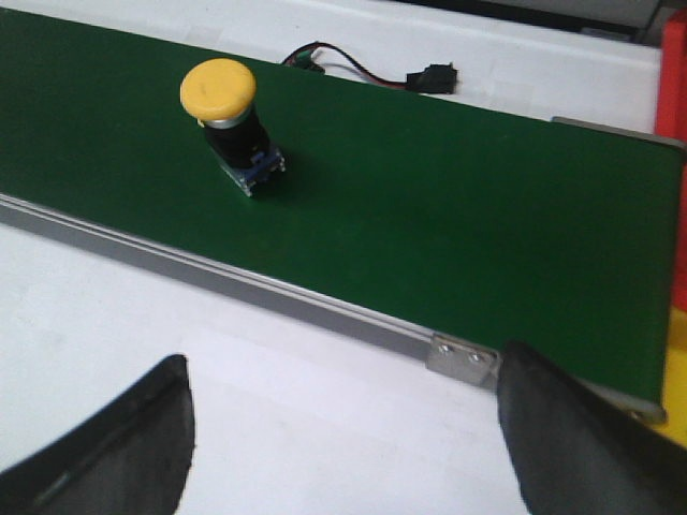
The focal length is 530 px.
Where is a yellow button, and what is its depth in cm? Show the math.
Position in the image: (218, 90)
Edge pixels: (180, 89), (256, 89)
Span in pixels = 256 - 180 = 76 px
Real span ~ 3.4 cm
Depth = focal length * real span / span in pixels = 530 * 3.4 / 76 = 23.7 cm
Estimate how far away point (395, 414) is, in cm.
32.5
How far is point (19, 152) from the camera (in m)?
0.350
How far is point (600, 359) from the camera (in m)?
0.261
